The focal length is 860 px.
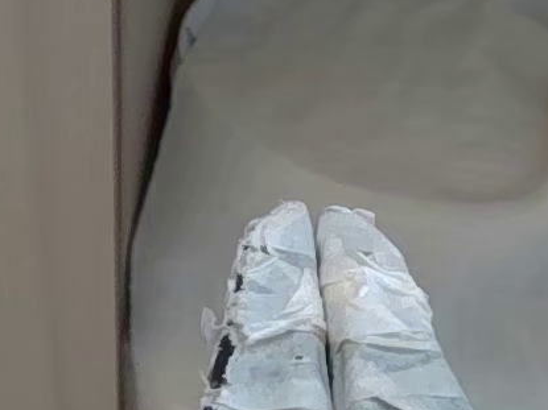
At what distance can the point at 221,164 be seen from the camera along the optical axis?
1.328 feet

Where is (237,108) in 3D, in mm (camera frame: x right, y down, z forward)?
(-19, -46, 428)

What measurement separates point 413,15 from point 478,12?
41 millimetres

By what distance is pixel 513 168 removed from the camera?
434 millimetres

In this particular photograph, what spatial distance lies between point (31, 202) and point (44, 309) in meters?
0.060

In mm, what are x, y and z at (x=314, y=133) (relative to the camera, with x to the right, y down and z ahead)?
(20, -34, 429)

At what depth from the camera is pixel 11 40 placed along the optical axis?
0.953 ft

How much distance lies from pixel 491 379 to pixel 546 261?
61mm

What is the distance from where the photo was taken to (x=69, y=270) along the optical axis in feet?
1.164

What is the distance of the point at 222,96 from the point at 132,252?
94mm

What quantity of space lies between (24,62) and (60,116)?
2.3 cm

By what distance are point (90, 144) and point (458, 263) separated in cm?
17.9

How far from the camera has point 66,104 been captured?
305 mm

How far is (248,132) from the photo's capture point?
1.345 feet

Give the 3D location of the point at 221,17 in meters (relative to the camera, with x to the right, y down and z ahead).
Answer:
(-0.031, -0.106, 0.500)

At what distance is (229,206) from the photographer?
0.397 metres

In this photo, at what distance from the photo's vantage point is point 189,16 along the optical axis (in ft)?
1.597

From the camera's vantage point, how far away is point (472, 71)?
50.1 cm
